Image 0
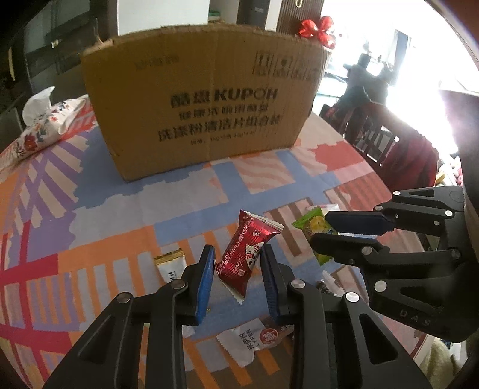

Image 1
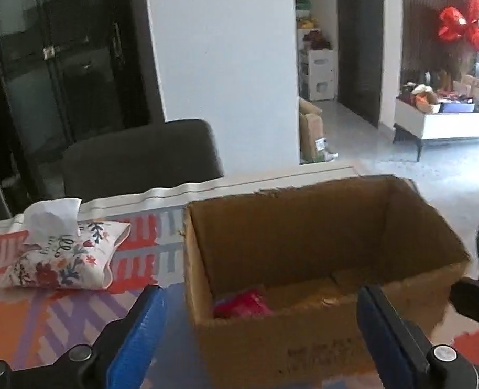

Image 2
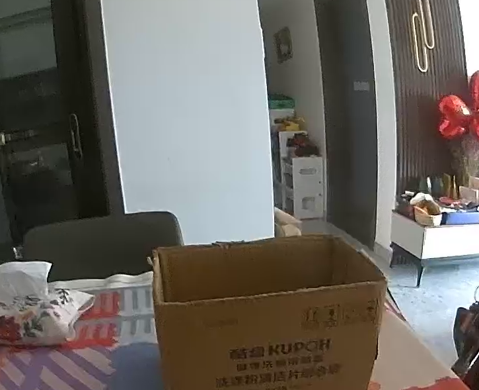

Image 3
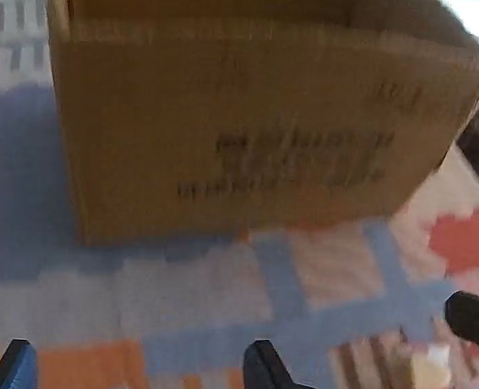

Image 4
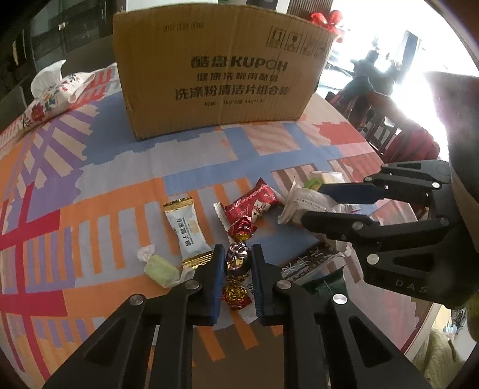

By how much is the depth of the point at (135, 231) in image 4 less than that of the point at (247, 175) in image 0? 7.3 cm
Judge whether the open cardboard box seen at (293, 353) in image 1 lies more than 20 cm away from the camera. Yes
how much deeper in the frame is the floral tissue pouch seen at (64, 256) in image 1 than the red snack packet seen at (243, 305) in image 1 Approx. 7.5 cm
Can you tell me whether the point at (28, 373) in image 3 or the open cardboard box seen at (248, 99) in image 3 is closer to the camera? The point at (28, 373) in image 3
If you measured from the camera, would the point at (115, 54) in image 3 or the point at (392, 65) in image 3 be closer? The point at (115, 54) in image 3
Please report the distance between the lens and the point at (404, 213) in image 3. Approx. 31.9 cm
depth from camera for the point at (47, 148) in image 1 Approx. 143.4 cm
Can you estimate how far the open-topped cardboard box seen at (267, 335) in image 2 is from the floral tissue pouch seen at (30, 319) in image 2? Approx. 37.4 cm
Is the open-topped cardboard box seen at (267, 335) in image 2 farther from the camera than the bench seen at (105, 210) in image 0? Yes
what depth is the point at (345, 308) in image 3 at Approx. 25.4 cm
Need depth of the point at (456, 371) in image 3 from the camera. Approx. 24.3 cm
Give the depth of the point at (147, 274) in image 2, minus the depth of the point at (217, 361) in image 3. 58.4 cm
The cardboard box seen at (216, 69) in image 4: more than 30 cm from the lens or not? No
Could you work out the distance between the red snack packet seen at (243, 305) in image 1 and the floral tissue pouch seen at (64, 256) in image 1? Approx. 27.2 cm
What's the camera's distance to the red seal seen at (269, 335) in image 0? Approx. 10.5 cm
